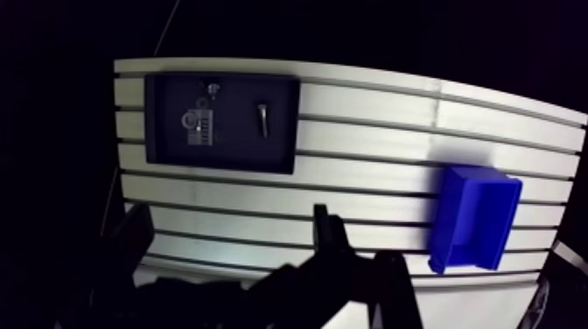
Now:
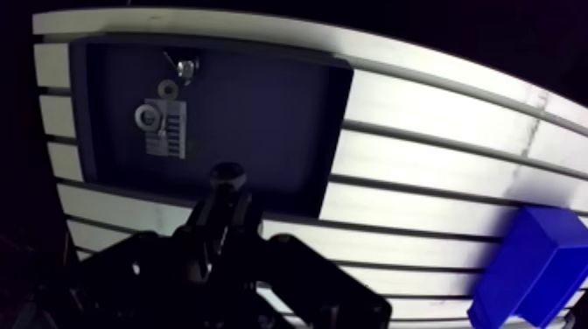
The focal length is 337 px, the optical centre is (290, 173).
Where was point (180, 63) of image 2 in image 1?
[210, 85]
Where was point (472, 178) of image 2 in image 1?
[397, 146]
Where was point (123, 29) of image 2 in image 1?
[175, 69]
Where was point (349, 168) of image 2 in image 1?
[310, 145]
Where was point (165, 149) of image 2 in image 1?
[200, 140]
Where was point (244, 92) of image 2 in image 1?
[245, 102]
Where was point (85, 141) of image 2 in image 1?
[150, 137]
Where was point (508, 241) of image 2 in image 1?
[444, 195]
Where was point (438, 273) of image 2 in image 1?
[395, 227]
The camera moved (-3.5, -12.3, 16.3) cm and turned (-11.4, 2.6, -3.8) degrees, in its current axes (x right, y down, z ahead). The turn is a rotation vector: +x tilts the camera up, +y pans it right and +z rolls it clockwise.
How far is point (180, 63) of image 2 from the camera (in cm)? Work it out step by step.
Same point in image 1: (210, 85)
Lens distortion: too large to triangulate
Depth ≈ 21.3 cm
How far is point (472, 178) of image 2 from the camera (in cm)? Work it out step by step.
Same point in image 1: (397, 146)
Lens distortion: too large to triangulate
Depth ≈ 28.2 cm
